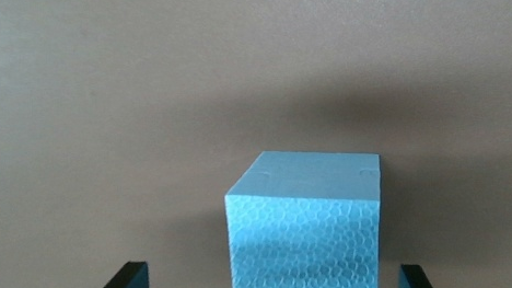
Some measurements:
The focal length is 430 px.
sideways move needed to align with the blue block at pixel (304, 255)?
right by 11 millimetres

Where is the blue block at pixel (304, 255) vertically relative to where my hand is pointing, in the wrist camera image?
up by 8 millimetres

